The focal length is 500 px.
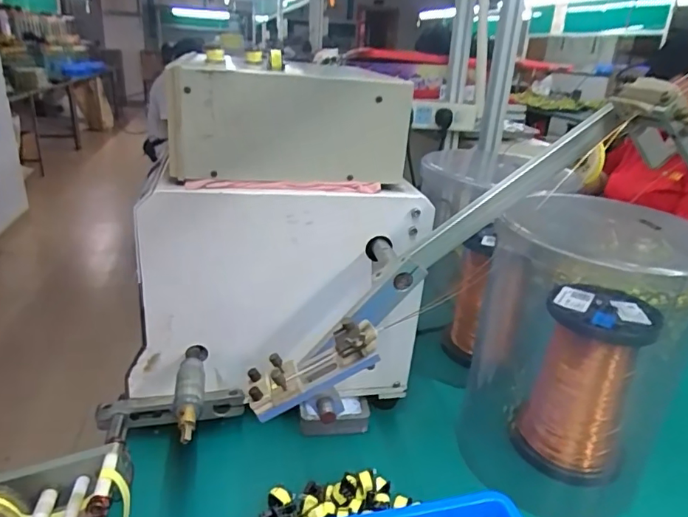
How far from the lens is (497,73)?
3.015ft

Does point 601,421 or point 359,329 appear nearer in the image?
point 359,329

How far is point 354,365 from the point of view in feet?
1.499

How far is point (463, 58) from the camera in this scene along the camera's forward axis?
1083mm

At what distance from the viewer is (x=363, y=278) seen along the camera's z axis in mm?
587

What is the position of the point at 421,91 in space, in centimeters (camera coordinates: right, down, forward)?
(16.2, -34.9, 105.9)

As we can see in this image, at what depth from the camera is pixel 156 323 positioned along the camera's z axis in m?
0.552

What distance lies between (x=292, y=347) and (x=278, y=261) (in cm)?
10.8

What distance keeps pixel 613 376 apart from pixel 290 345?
1.190 feet

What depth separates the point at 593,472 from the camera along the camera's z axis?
1.929 feet

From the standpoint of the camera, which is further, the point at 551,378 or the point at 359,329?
the point at 551,378

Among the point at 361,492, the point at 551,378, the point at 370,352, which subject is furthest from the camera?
the point at 551,378

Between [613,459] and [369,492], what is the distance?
0.291 m

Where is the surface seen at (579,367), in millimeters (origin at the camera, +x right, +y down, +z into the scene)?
(270, 125, 580)

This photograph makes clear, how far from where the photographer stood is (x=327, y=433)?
2.071 feet

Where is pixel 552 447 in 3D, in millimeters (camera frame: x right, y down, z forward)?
(252, 227, 609)

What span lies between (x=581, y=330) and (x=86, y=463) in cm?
53.0

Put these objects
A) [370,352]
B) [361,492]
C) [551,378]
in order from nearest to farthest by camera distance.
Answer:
[370,352] < [361,492] < [551,378]

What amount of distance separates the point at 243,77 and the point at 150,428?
0.415m

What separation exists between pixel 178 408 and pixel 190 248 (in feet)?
0.556

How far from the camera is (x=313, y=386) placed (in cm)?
45.5

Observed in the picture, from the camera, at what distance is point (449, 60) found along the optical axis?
1081 mm

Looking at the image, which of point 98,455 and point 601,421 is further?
point 601,421
